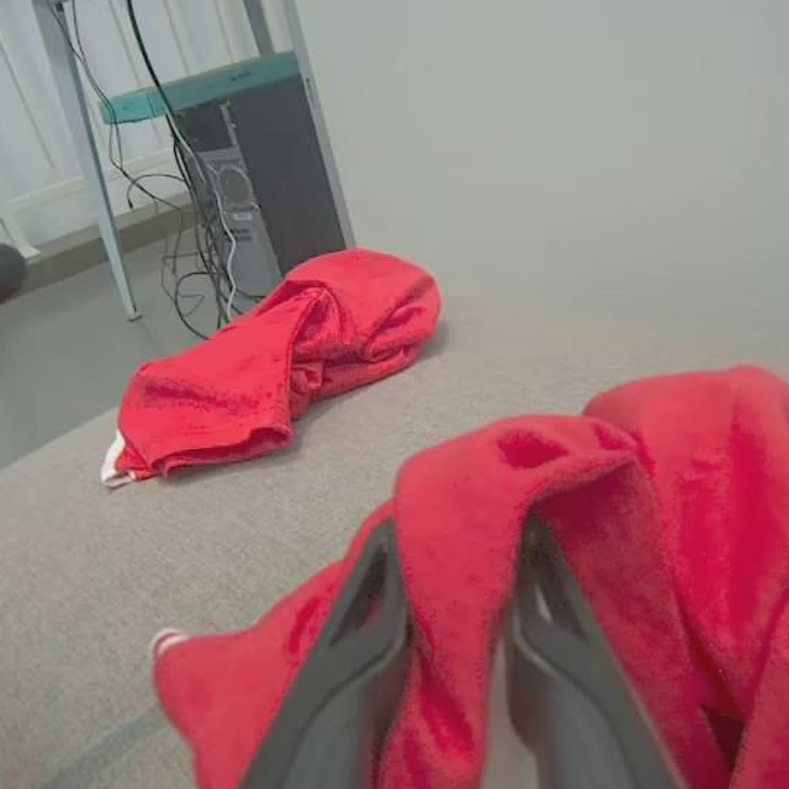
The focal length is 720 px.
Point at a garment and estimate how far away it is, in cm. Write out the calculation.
Position in the image: (341, 323)
Edges: (100, 477), (422, 270)
Span in pixels = √((422 − 100)² + (477 − 270)²) = 383 px
True span ≈ 24.9 cm
Distance from the camera = focal length × true span ÷ span in pixels = 720 × 24.9 ÷ 383 = 46.8 cm
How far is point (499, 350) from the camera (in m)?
0.460
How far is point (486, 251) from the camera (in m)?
0.882
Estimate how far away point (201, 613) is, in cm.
30.0
